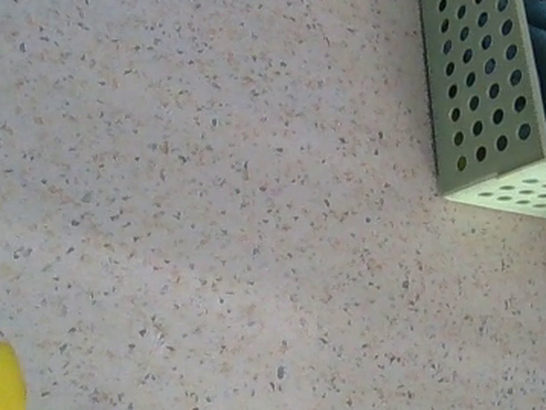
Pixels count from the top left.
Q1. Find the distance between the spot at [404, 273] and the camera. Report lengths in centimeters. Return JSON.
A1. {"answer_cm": 31}

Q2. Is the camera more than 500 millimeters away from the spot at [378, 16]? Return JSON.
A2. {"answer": false}

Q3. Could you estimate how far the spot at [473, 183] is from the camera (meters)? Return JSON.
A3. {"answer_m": 0.31}

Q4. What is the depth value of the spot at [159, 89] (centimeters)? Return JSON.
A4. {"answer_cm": 28}

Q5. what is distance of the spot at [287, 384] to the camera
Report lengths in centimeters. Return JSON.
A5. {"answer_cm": 27}

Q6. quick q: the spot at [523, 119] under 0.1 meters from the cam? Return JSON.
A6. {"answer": false}

